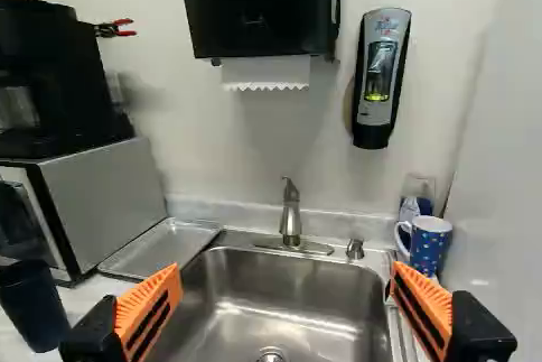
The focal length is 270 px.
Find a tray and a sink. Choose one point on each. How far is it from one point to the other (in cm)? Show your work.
Tray: at (158, 246), depth ≈ 86.3 cm
Sink: at (342, 355), depth ≈ 71.7 cm
Gap in the image plane ≈ 62.4 cm
Depth gap = 86.3 - 71.7 = 14.6 cm
Distance = √(gap in the image plane² + depth gap²) = √(62.4² + 14.6²) = 64.1 cm
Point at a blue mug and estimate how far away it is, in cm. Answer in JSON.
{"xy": [431, 246], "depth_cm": 64.6}
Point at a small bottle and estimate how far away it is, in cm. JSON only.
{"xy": [417, 193], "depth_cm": 73.7}
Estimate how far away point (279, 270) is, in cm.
82.2
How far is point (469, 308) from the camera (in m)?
0.12
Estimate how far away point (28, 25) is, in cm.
53.4
